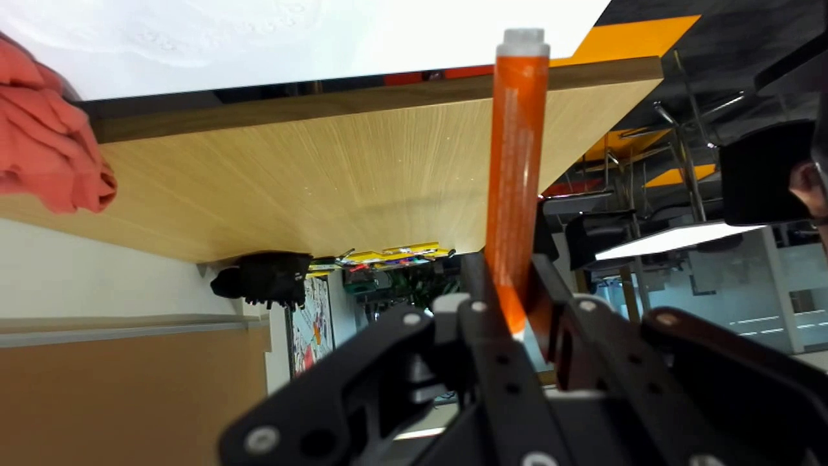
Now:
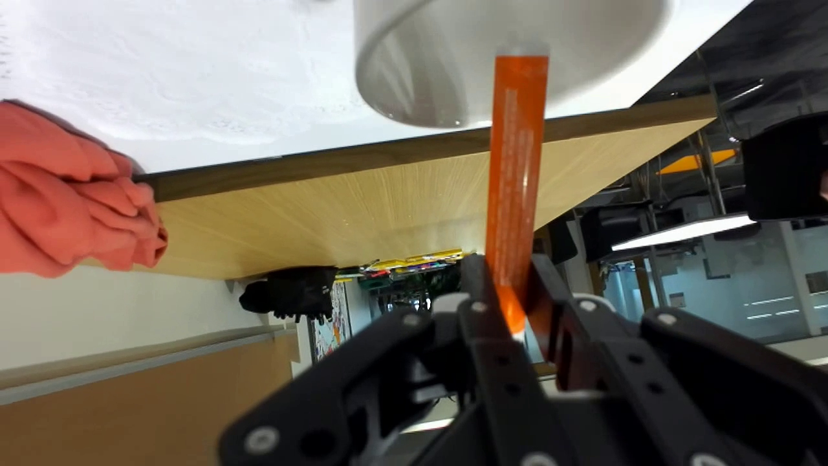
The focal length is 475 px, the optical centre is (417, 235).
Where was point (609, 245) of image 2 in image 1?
[593, 253]
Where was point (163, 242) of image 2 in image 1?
[110, 188]
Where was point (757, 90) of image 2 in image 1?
[737, 102]
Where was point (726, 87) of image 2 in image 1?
[707, 98]
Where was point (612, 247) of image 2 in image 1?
[596, 255]
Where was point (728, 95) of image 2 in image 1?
[709, 106]
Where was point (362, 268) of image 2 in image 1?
[338, 259]
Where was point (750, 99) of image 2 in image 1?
[731, 112]
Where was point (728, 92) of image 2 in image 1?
[709, 104]
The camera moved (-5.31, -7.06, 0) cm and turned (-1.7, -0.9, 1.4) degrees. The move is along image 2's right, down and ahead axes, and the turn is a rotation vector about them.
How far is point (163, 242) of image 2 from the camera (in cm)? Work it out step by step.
In image 1: (110, 188)
Lens distortion: small
With the camera's turn undone = (110, 188) rotated by (1.7, 0.9, -1.4) degrees = (118, 182)
Disparity in y = 182 - 242 = -60 px
Pixels from centre = 182 - 235 = -53 px
Depth = (focal length · move down - pixels from centre · move ahead) / disparity = (475 · (-7.06) - (-53) · 0) / (-60) = (-3353.5 - 0) / (-60) = -3353.5 / (-60) = 55.9 cm
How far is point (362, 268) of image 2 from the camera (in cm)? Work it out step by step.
In image 1: (338, 259)
Lens distortion: small
With the camera's turn undone = (338, 259) rotated by (1.7, 0.9, -1.4) degrees = (346, 247)
Disparity in y = 247 - 268 = -21 px
Pixels from centre = 247 - 235 = 12 px
Depth = (focal length · move down - pixels from centre · move ahead) / disparity = (475 · (-7.06) - 12 · 0) / (-21) = (-3353.5 - 0) / (-21) = -3353.5 / (-21) = 159.7 cm
